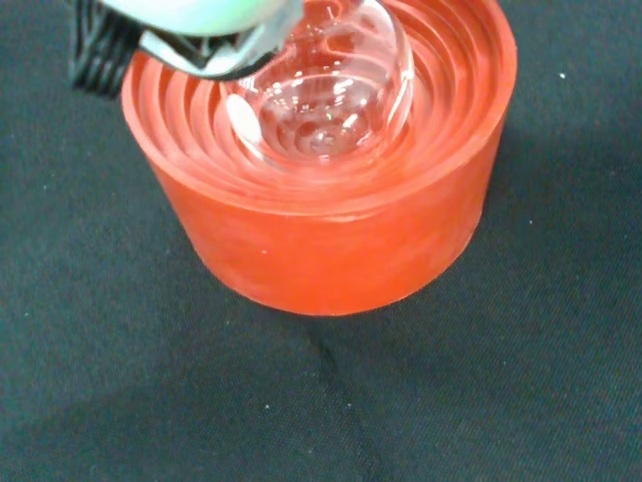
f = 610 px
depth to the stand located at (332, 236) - 13.3 cm.
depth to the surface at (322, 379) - 15.7 cm.
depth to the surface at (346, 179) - 14.8 cm.
